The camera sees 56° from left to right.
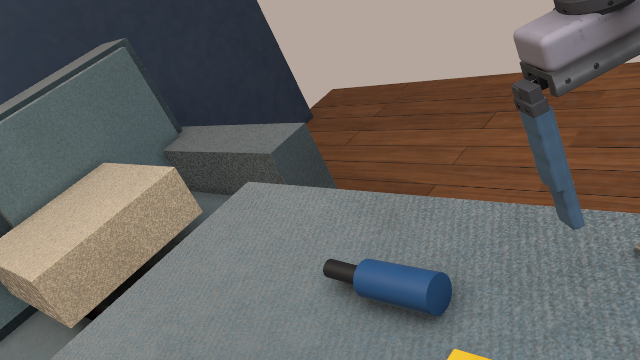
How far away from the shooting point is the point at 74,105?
85.06 inches

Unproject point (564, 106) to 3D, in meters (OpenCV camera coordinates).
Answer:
(1.045, -0.314, 2.579)

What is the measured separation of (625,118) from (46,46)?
240.8cm

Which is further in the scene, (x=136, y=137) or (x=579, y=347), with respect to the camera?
(x=136, y=137)

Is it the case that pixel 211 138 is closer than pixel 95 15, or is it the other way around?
pixel 211 138

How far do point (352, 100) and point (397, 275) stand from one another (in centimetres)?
298.6

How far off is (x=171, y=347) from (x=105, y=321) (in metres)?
0.219

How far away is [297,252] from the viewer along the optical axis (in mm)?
1006

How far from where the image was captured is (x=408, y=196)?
3.298 feet

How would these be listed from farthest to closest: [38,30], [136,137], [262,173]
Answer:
[38,30]
[136,137]
[262,173]

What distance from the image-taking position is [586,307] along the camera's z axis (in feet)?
2.175

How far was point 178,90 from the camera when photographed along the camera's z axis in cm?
307.6

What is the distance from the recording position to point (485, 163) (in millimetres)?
2469

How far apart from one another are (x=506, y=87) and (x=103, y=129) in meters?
1.881

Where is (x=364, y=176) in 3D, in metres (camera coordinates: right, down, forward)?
(0.208, -0.016, 2.813)

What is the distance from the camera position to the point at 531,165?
91.37 inches

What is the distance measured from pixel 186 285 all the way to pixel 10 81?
190.5 centimetres

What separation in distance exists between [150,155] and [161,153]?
0.048 metres

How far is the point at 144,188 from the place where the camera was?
1.823 metres

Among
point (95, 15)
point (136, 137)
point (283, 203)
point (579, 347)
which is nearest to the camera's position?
point (579, 347)

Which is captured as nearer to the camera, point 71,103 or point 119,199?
point 119,199

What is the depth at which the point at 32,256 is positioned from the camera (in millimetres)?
1745

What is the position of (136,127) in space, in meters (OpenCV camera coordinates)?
(-0.708, -0.203, 2.327)
